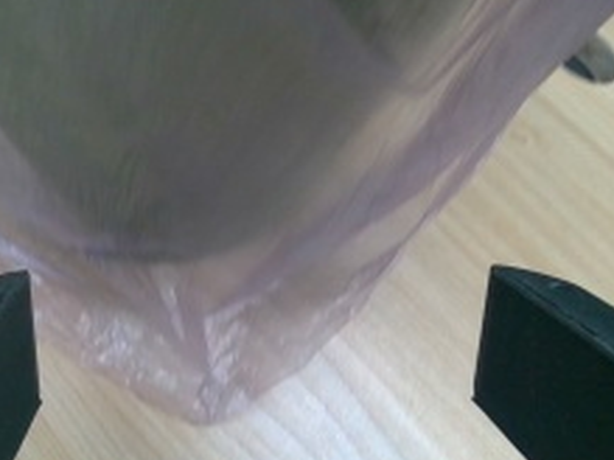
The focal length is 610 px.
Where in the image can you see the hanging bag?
(200, 200)

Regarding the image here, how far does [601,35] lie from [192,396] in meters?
0.341

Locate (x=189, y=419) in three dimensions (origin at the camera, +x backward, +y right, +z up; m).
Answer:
(-0.195, -0.039, -0.062)

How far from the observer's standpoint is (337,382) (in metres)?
0.222

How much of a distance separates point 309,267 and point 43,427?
0.113 meters

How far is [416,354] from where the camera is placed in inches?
9.48

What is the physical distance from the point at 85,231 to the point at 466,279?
158 mm

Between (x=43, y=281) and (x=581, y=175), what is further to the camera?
(x=581, y=175)

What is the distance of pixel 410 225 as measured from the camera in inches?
10.47

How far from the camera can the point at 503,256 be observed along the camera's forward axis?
28.3 cm

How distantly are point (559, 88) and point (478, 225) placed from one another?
0.121 m

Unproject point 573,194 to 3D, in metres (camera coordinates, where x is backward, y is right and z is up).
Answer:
(-0.320, 0.126, 0.016)

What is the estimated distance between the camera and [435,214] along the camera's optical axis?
0.912 feet

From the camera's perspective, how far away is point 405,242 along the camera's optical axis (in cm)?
26.1

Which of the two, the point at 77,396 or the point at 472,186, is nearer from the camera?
the point at 77,396

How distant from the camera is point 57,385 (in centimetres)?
18.3

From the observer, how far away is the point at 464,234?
0.920ft

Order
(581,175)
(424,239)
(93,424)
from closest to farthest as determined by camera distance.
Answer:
(93,424)
(424,239)
(581,175)
